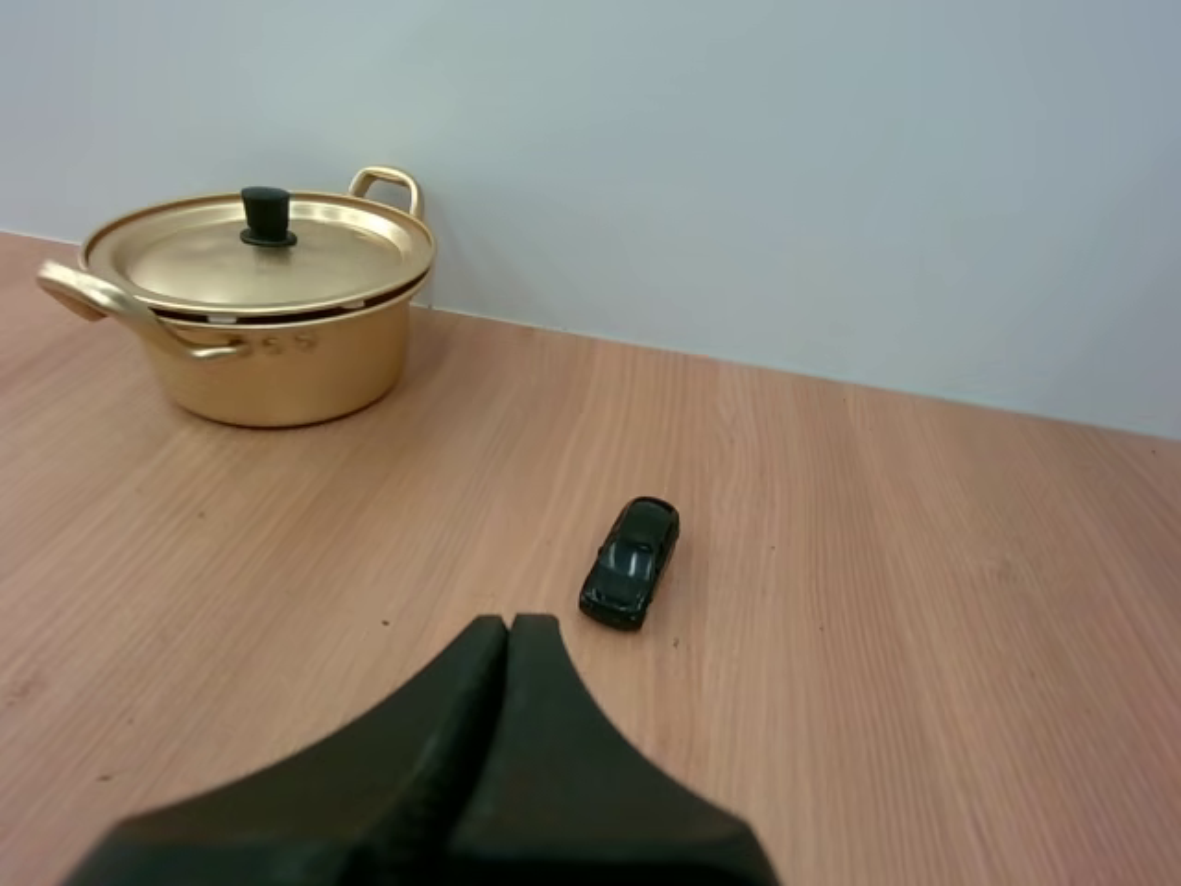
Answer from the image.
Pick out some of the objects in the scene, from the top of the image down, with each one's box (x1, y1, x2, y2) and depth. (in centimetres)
1. gold metal pot: [37, 166, 435, 426]; 31.1 cm
2. black toy car: [579, 497, 679, 629]; 27.9 cm

